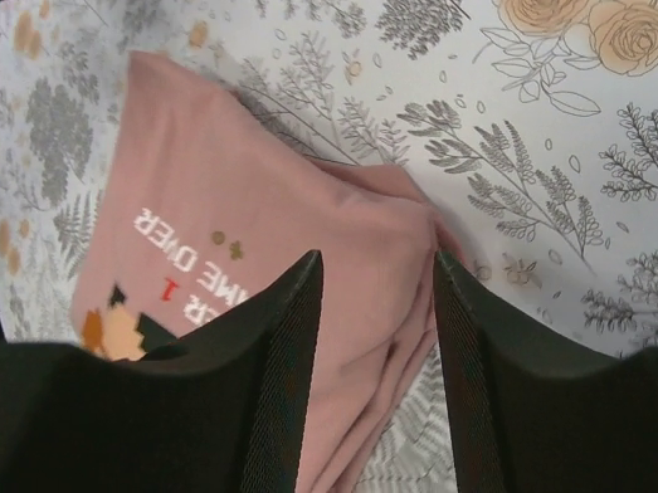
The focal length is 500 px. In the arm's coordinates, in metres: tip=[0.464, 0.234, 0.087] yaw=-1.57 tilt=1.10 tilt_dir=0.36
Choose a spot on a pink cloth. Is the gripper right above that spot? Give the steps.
Pink cloth: pixel (211, 206)
Going straight down, the gripper lands at: (478, 259)
Error right in the image ≈ -0.139 m
Error up in the image ≈ 0.027 m
Image right, in the arm's axes = (cos(yaw), sin(yaw)) = (cos(-1.57), sin(-1.57)) = (0.001, -1.000)
Image up, in the arm's axes = (-sin(yaw), cos(yaw)) = (1.000, 0.001)
Move = error right · image right + error up · image up = -0.139 · (0.001, -1.000) + 0.027 · (1.000, 0.001) = (0.027, 0.139) m
Target = tip + move = (0.464, 0.234) + (0.027, 0.139) = (0.491, 0.373) m
Length of the move = √(0.027² + 0.139²) = 0.142 m
Lined up (within 0.02 m)? 0.142 ≥ 0.02, so no
